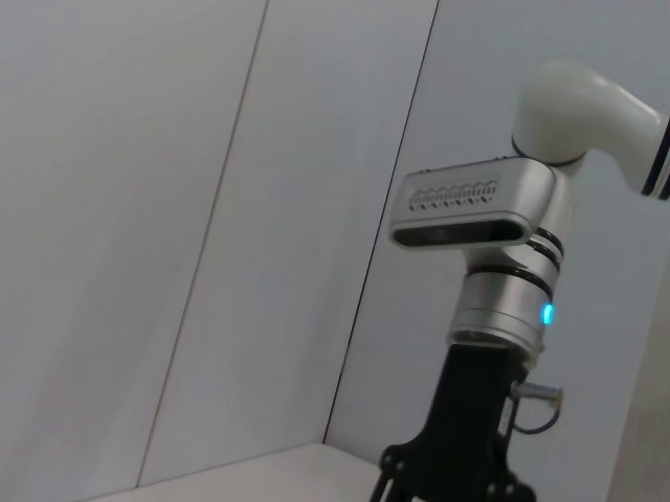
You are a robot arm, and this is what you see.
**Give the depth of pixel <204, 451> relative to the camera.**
0.702 m

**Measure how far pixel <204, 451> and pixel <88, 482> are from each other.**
0.162 m

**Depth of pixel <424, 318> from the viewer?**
0.928 m

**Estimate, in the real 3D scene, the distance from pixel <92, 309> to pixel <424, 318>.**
0.531 m

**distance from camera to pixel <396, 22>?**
0.853 m

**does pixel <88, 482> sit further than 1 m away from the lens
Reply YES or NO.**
NO

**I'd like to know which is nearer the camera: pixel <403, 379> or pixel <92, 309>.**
pixel <92, 309>

